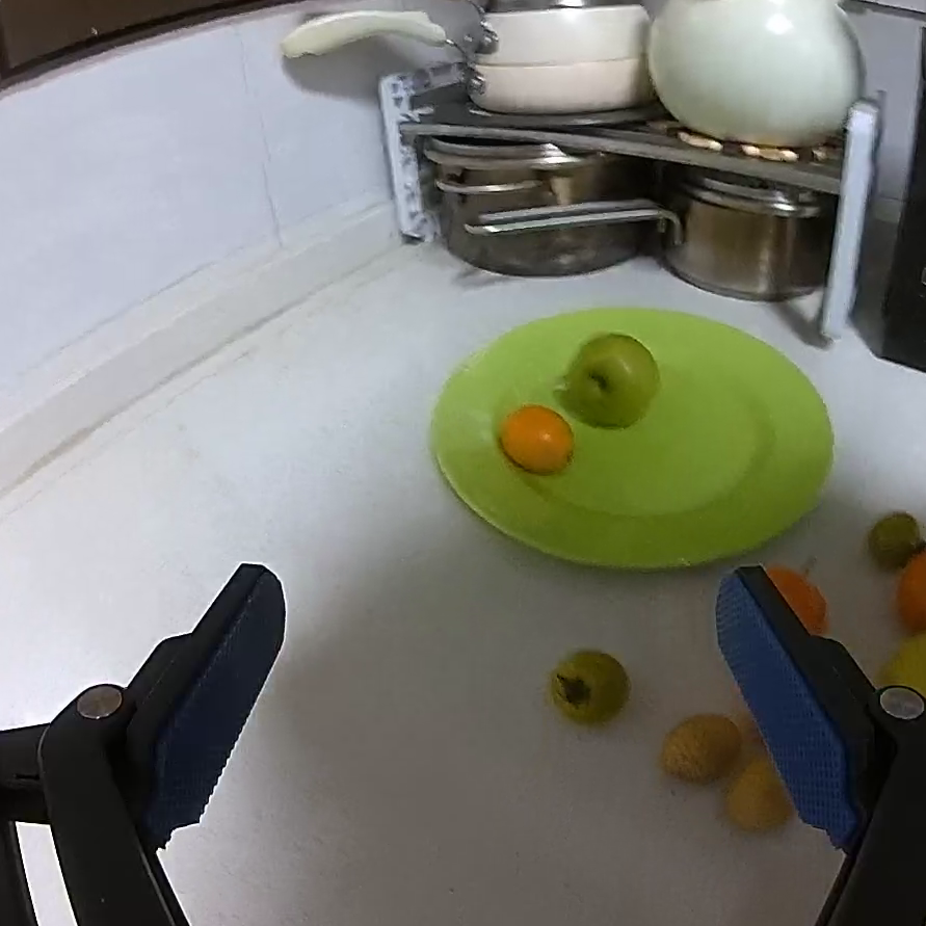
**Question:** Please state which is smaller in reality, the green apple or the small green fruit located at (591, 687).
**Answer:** small green fruit

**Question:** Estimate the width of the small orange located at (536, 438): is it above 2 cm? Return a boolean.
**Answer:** true

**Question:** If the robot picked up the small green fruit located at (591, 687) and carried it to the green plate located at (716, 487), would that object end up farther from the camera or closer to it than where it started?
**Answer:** farther

